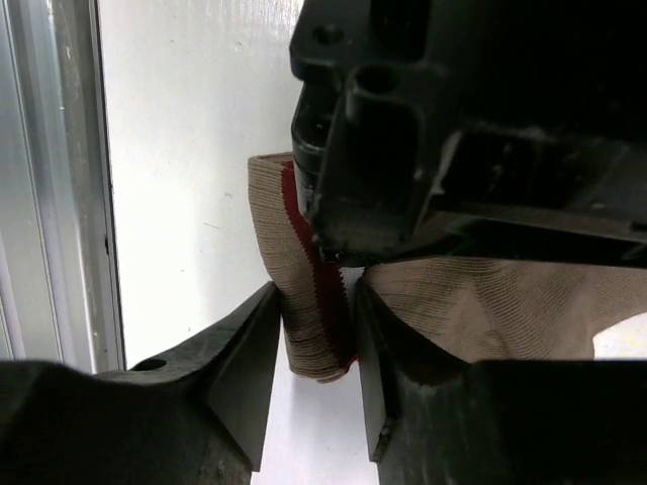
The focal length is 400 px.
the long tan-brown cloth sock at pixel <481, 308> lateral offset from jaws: Right 57 millimetres
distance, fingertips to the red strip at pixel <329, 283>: 16 millimetres
